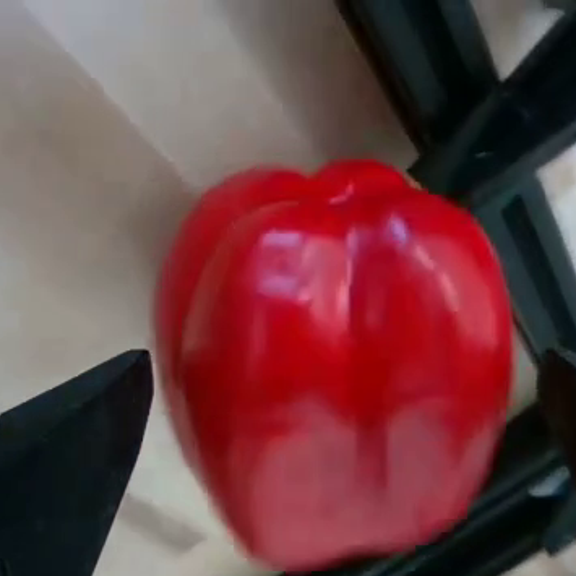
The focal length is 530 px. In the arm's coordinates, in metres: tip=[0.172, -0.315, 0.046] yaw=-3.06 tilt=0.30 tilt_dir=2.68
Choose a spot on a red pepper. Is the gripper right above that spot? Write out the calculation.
Red pepper: at (336, 357)
Spot straight below the gripper: (361, 381)
Gap right in the picture ≈ -0.010 m
Gap up in the picture ≈ 0.017 m
Picture right, in the arm's axes = (cos(yaw), sin(yaw)) = (cos(-3.06), sin(-3.06)) = (-0.997, -0.082)
Picture up, in the arm's axes = (-sin(yaw), cos(yaw)) = (0.082, -0.997)
Move = gap right × picture right + gap up × picture up = -0.010 × (-0.997, -0.082) + 0.017 × (0.082, -0.997) = (0.011, -0.016) m
Target = tip + move = (0.172, -0.315) + (0.011, -0.016) = (0.183, -0.331) m
Distance to move = √(0.011² + (-0.016)²) = 0.019 m
Lined up (within 0.02 m)? 0.019 < 0.02, so yes
